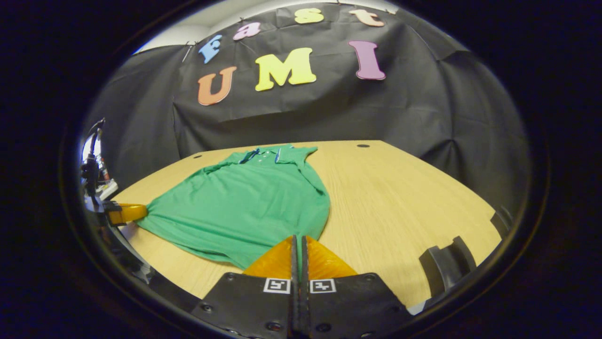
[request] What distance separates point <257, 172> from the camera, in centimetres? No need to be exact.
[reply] about 41 cm
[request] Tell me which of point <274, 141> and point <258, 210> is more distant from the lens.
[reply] point <274, 141>
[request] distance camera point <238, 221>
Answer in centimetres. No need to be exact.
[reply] about 22 cm
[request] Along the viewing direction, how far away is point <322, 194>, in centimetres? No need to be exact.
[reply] about 28 cm
